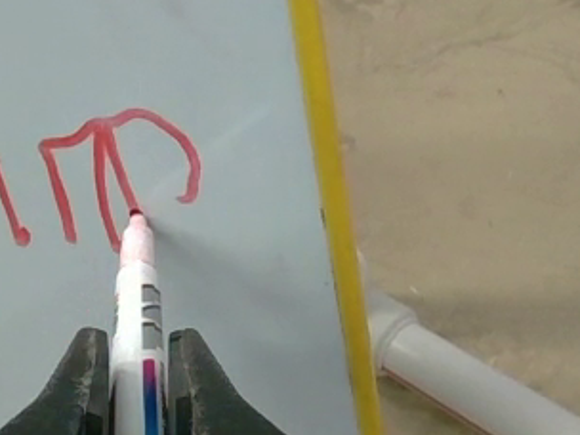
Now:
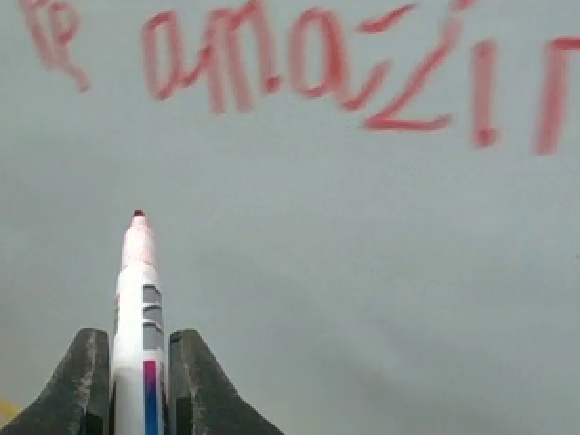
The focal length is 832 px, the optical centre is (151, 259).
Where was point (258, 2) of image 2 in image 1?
out of view
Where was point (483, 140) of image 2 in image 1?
[23, 238]
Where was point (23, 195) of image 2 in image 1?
out of view
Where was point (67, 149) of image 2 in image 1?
out of view
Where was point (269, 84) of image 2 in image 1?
out of view
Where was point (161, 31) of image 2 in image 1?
out of view
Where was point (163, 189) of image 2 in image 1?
out of view
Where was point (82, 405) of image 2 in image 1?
on the gripper
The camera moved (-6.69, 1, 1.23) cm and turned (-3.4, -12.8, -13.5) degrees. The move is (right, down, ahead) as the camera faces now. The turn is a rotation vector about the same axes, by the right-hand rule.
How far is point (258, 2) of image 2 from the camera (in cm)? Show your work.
In image 1: out of view, so can't triangulate
Depth ≈ 23.7 cm
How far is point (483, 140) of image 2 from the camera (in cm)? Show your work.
In image 1: (23, 238)
Lens distortion: small
Without the rotation = (23, 238) rotated by (3.4, 12.8, 13.5) degrees = (222, 182)
Disparity in x = 222 - 483 = -261 px
Pixels from centre = 222 - 151 = 71 px
Depth = (focal length · move right - pixels from centre · move ahead) / disparity = (832 · (-6.69) - 71 · 1.23) / (-261) = (-5566.08 - 87.33) / (-261) = -5653.41 / (-261) = 21.7 cm
